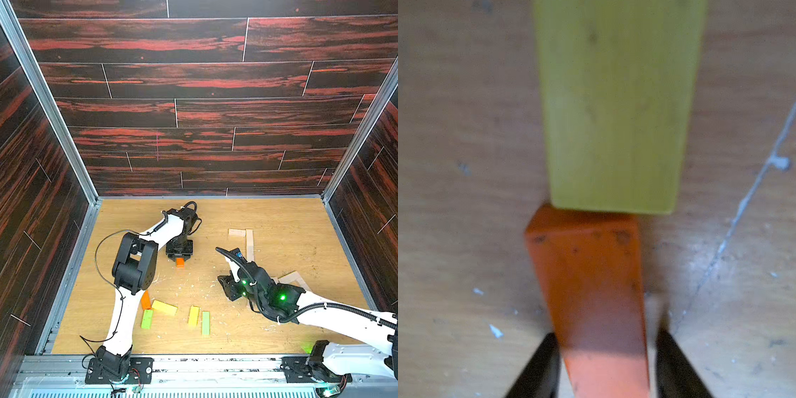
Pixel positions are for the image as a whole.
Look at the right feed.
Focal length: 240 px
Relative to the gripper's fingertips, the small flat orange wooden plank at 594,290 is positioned 0.00 meters left, 0.04 meters up and 0.01 meters back.
